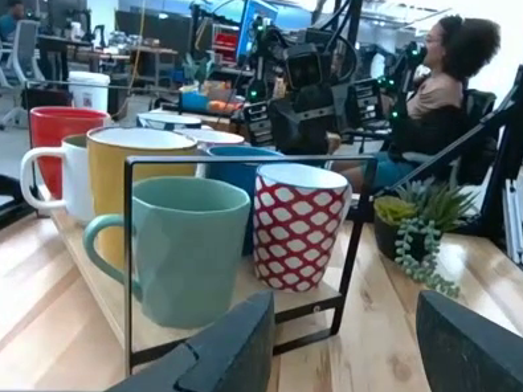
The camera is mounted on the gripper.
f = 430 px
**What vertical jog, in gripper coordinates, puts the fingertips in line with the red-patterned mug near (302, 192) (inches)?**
1.2 down

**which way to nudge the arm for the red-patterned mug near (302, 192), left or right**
left

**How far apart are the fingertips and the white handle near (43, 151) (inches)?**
17.6

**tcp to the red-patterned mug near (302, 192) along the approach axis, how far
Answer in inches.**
9.6

